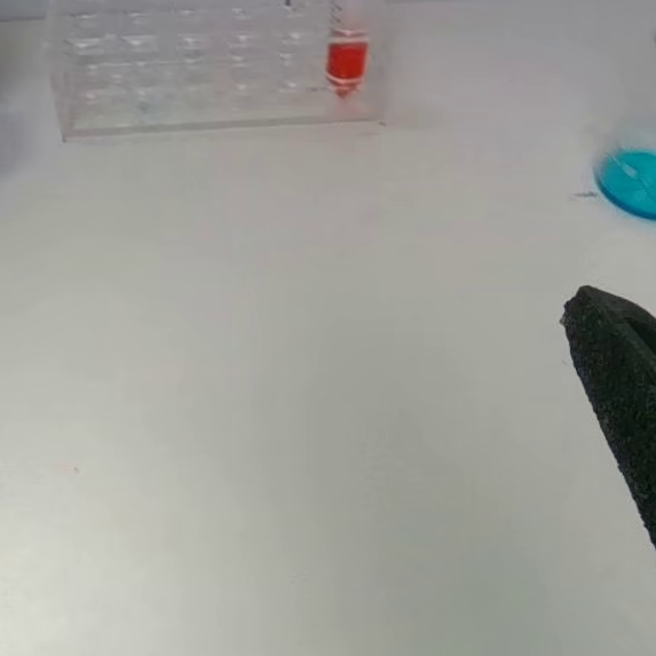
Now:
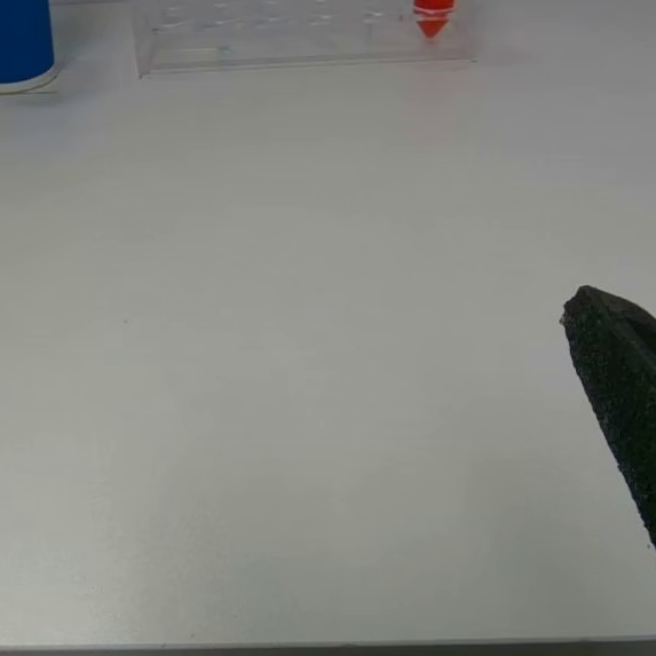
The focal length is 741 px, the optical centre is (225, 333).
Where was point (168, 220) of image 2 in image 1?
[104, 336]
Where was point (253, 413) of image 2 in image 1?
[189, 560]
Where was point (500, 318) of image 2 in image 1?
[391, 449]
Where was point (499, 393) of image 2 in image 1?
[386, 530]
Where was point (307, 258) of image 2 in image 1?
[230, 382]
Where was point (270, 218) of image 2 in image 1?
[196, 333]
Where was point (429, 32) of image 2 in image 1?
[342, 96]
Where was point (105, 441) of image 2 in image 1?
[68, 593]
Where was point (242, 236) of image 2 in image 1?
[172, 356]
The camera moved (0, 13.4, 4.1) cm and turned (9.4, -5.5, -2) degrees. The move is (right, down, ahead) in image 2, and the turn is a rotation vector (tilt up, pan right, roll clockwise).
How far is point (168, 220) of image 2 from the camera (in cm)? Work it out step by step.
Match in image 1: (104, 336)
Lens distortion: small
With the camera's turn undone = (104, 336) rotated by (-9.4, 5.5, 2) degrees = (173, 455)
Parallax in y = 455 − 220 = 235 px
Pixels from centre = 455 − 333 = 122 px
Depth = (focal length × move down − pixels from centre × move ahead) / parallax = (741 × 13.4 − 122 × 4.1) / 235 = (9929.4 − 500.2) / 235 = 9429.2 / 235 = 40.1 cm
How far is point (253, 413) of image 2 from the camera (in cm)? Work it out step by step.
Match in image 1: (189, 560)
Lens distortion: small
With the camera's turn undone = (189, 560) rotated by (-9.4, 5.5, 2) degrees = (250, 701)
Parallax in y = 701 − 413 = 288 px
Pixels from centre = 701 − 333 = 368 px
Depth = (focal length × move down − pixels from centre × move ahead) / parallax = (741 × 13.4 − 368 × 4.1) / 288 = (9929.4 − 1508.8) / 288 = 8420.6 / 288 = 29.2 cm
